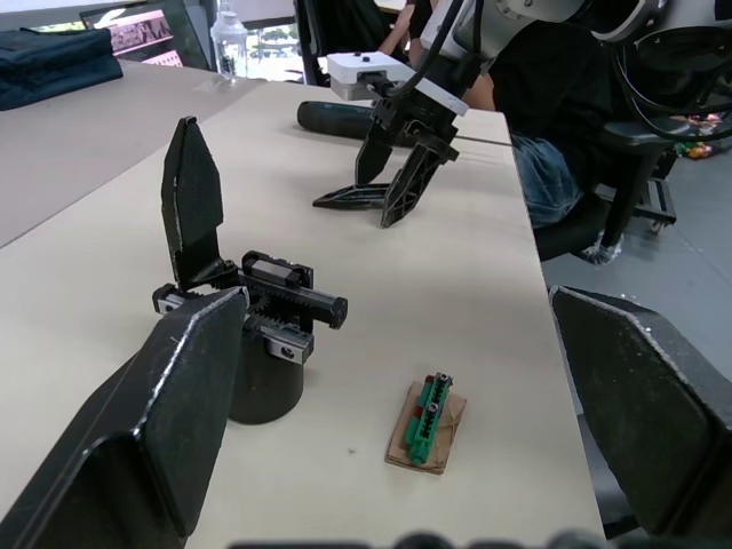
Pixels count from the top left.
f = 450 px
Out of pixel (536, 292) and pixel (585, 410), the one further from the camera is pixel (536, 292).
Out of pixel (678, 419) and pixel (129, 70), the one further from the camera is pixel (129, 70).
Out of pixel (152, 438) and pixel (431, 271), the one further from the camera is pixel (431, 271).
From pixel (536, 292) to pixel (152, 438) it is 31 centimeters.
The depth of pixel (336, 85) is 34 centimeters.
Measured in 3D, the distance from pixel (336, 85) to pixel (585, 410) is 31 centimeters.
